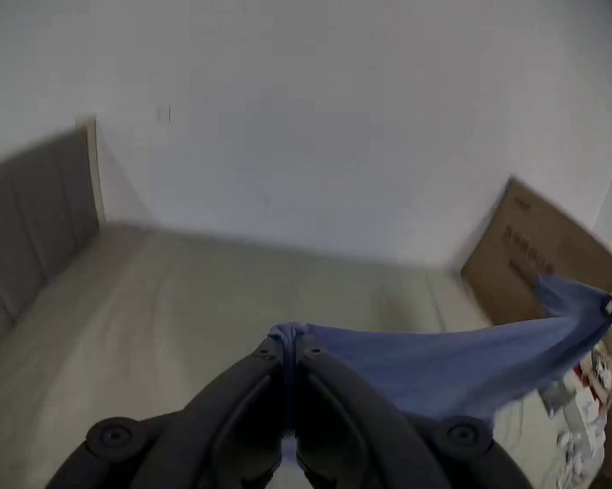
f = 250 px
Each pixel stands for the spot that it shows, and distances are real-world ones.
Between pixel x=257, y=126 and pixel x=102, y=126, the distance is 20.2 in.
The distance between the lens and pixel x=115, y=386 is 12.0 in.
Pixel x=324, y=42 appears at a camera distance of 19.5 in.
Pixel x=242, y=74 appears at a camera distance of 20.8 in.
